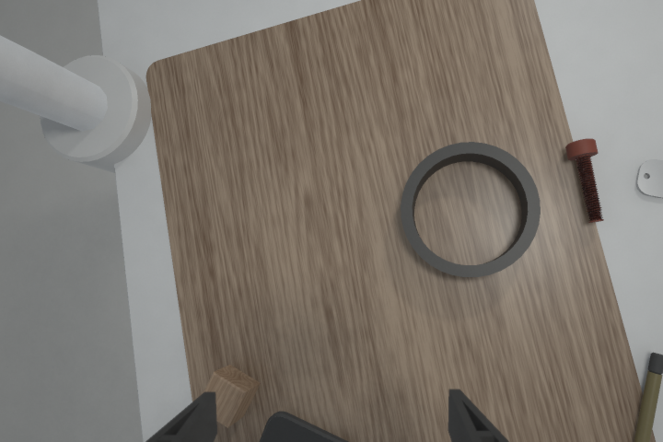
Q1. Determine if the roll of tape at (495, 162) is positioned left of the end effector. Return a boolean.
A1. false

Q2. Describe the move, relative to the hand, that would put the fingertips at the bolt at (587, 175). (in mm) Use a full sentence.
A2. The gripper-frame move from the fingertips to the bolt at (587, 175) is 163 millimetres right, 82 millimetres up and 152 millimetres forward.

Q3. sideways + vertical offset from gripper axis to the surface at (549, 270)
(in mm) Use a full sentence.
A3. The in-plane displacement between the gripper axis and the surface at (549, 270) amounts to 141 millimetres right and 16 millimetres up.

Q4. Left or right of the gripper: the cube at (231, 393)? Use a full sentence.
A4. The side of the gripper that the cube at (231, 393) is on is the left.

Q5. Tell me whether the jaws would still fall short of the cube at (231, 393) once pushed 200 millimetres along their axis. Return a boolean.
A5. false

